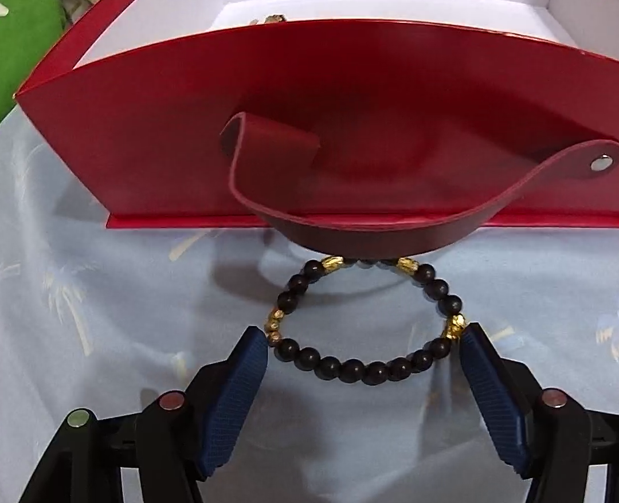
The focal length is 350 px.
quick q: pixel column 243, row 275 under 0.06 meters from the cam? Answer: no
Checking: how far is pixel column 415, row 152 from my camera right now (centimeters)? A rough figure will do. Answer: Roughly 11 centimeters from the viewpoint.
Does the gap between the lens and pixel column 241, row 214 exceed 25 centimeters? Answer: no
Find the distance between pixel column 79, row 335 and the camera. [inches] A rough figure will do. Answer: Depth: 5 inches.
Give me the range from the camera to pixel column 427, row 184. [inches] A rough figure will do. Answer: I'd estimate 5 inches.
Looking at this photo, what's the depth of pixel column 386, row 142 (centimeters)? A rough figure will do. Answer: It's about 11 centimeters away.
